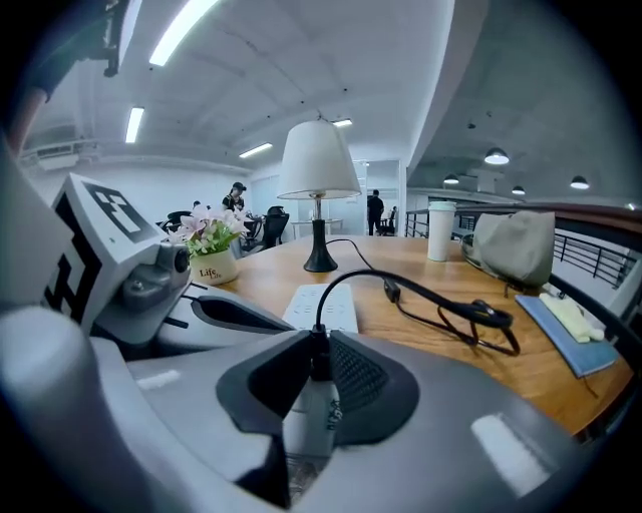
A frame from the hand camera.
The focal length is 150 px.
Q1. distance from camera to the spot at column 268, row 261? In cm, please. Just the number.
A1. 51

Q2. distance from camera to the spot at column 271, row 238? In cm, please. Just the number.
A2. 217

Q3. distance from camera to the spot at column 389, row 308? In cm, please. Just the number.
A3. 23

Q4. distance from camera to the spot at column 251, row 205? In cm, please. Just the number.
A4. 528

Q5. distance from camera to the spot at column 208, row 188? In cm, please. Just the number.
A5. 391

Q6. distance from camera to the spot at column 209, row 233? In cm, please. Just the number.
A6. 27

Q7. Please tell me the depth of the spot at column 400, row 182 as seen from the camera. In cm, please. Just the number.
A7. 348

